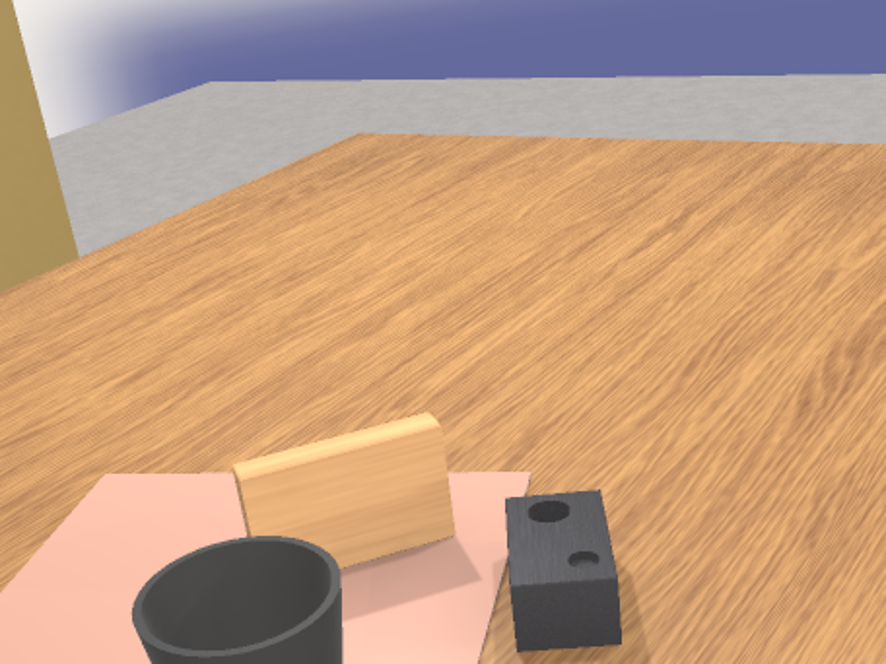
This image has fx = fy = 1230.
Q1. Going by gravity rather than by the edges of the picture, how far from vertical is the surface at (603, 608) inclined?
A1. 0°

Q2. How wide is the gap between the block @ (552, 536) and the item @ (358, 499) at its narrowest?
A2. 0.030 m

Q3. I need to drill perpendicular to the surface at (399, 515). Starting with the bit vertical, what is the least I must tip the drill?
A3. 90°

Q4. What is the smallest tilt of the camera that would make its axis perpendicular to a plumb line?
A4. 22°

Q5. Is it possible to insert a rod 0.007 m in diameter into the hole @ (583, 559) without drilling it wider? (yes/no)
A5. yes

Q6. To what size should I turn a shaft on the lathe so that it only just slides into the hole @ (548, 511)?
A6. 0.018 m

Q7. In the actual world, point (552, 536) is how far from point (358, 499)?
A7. 0.089 m

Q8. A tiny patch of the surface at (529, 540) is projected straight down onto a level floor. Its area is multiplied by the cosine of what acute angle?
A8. 0°

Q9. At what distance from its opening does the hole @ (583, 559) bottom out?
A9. 0.004 m

